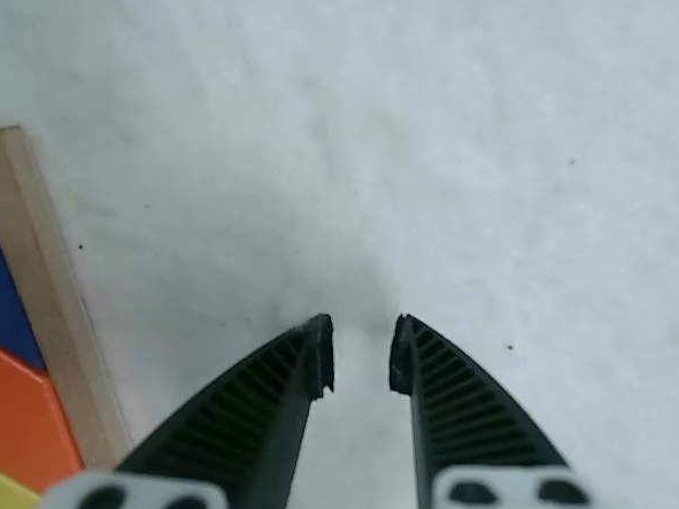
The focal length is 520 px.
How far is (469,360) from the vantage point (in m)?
0.11

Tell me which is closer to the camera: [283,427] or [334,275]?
[283,427]

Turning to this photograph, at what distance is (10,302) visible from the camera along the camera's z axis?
0.12 metres

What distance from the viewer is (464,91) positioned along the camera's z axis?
113 mm

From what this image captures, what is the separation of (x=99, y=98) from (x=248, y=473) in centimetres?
8.8

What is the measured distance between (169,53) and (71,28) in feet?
0.07

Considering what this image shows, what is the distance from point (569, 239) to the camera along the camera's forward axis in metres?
0.12

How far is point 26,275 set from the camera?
0.12 metres

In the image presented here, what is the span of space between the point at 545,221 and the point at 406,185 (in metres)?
0.03

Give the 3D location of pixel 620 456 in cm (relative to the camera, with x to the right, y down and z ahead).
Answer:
(7.7, 5.5, 13.9)

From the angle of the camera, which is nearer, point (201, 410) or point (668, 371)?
point (201, 410)

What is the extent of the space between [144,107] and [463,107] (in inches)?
2.81

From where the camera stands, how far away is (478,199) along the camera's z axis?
12.0cm

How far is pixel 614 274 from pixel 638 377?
0.03 m

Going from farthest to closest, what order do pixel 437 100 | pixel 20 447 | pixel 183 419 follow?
pixel 20 447, pixel 437 100, pixel 183 419

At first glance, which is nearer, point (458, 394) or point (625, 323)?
point (458, 394)

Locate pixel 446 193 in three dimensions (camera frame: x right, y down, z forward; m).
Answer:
(0.025, -0.014, 0.120)

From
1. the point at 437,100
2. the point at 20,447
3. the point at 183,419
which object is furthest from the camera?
the point at 20,447

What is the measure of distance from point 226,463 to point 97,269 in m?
0.07

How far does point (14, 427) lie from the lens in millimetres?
137

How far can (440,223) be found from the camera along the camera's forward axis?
4.81 inches

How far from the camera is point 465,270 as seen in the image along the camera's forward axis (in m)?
0.13

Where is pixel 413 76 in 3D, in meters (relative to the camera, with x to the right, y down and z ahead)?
(0.016, -0.039, 0.112)
